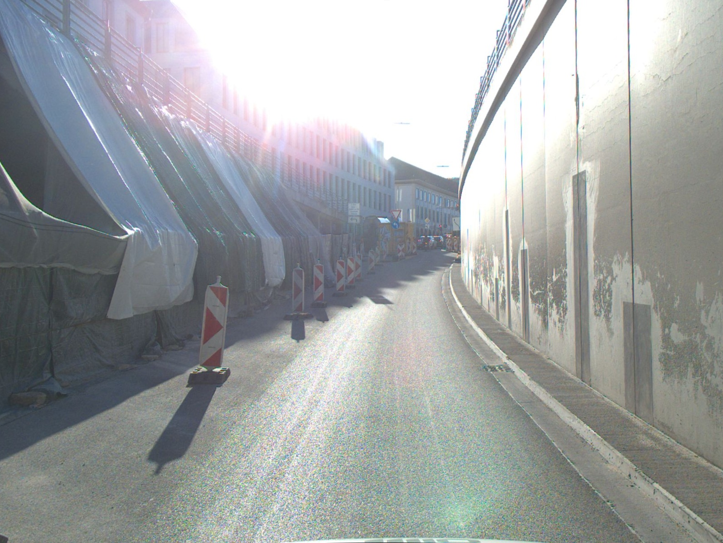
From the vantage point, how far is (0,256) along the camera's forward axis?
745 cm

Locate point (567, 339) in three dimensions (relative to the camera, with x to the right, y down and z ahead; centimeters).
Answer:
(283, 89, 994)

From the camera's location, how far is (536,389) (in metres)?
9.03

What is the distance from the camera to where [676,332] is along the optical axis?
6036 mm

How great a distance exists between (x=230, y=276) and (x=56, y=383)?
7479 millimetres

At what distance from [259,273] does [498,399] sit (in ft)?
41.2

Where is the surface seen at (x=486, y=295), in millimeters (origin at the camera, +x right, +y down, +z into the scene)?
(3412, 626, 19743)

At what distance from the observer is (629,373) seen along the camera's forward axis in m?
7.26

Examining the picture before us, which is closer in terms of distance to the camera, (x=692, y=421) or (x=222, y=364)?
(x=692, y=421)

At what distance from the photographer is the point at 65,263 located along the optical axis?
8.92 m

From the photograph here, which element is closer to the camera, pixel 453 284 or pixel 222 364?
pixel 222 364

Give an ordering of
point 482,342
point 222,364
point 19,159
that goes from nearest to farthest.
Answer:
point 222,364 < point 482,342 < point 19,159

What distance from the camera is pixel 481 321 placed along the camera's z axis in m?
16.4

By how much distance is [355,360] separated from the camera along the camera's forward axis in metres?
11.4

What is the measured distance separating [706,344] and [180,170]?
13350mm

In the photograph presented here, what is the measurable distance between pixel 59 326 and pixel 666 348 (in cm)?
687

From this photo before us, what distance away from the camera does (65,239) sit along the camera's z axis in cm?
874

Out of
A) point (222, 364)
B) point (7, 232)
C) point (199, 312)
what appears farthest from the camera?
point (199, 312)

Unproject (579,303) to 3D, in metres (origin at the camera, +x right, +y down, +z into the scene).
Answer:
(2.78, 0.39, 9.23)

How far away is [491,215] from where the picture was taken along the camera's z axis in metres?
17.8

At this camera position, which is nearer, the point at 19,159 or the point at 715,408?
the point at 715,408

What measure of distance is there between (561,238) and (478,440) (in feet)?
14.2

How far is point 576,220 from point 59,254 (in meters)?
6.31
